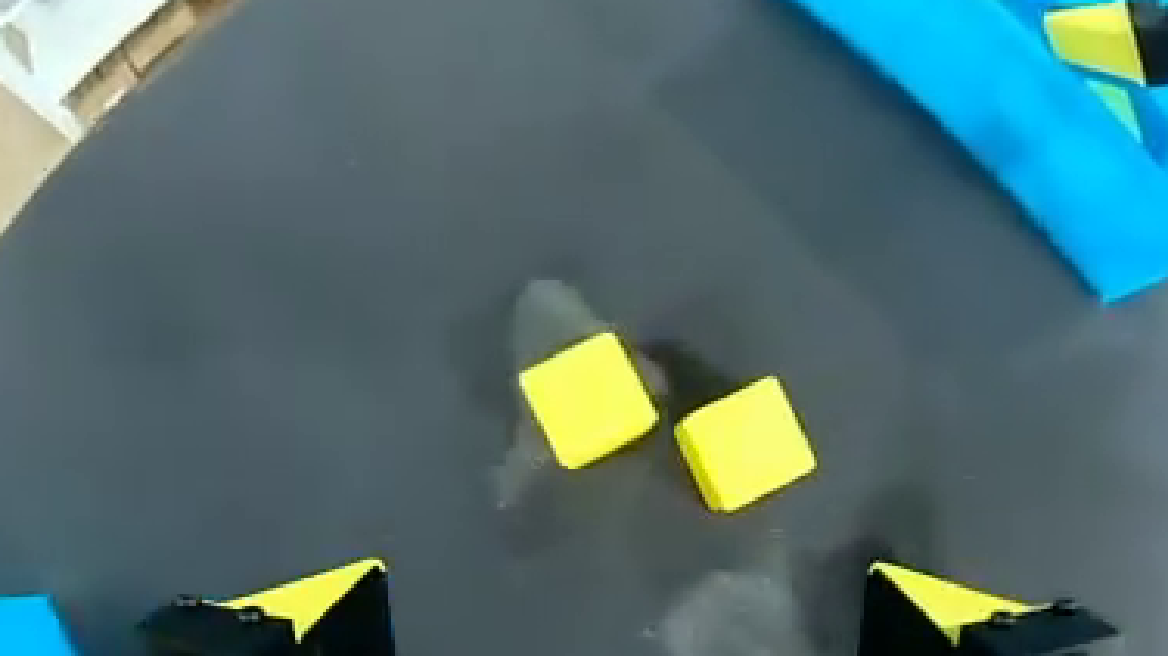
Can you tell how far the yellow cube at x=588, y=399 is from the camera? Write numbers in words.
Eighteen centimetres
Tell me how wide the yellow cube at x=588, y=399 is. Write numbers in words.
Three centimetres
